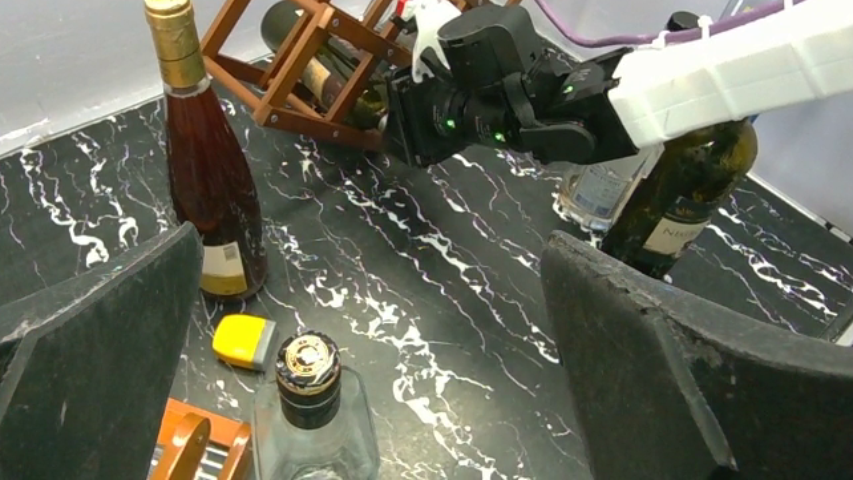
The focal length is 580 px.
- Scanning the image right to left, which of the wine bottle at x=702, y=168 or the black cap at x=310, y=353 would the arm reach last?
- the black cap
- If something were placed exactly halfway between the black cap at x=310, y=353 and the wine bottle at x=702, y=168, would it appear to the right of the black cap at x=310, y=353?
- yes
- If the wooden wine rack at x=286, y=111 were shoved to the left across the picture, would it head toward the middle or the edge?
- the edge
